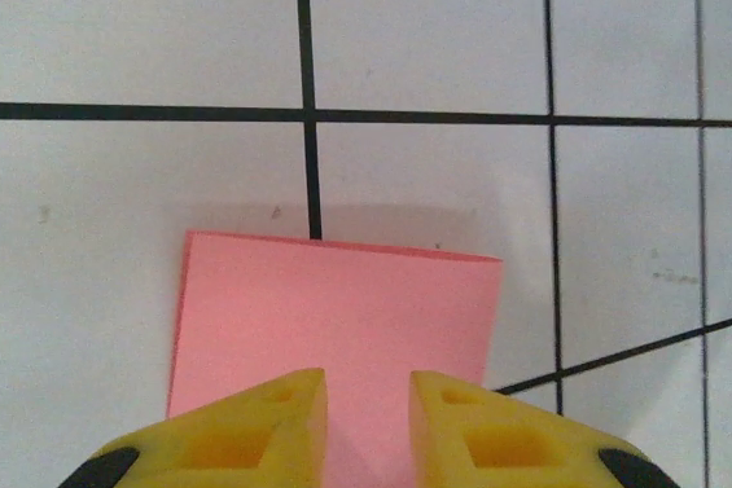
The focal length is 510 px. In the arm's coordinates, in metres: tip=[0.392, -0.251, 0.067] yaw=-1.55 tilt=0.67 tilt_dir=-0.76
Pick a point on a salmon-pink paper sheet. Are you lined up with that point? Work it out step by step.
Salmon-pink paper sheet: at (274, 307)
Going straight down, the gripper lands at: (268, 330)
Error right in the picture ≈ 0.001 m
Error up in the picture ≈ 0.007 m
Picture right, in the arm's axes = (cos(yaw), sin(yaw)) = (cos(-1.55), sin(-1.55)) = (0.021, -1.000)
Picture up, in the arm's axes = (-sin(yaw), cos(yaw)) = (1.000, 0.021)
Move = error right × picture right + error up × picture up = 0.001 × (0.021, -1.000) + 0.007 × (1.000, 0.021) = (0.007, -0.001) m
Target = tip + move = (0.392, -0.251) + (0.007, -0.001) = (0.399, -0.252) m
Distance to move = √(0.007² + (-0.001)²) = 0.007 m
Lined up (within 0.02 m)? 0.007 < 0.02, so yes
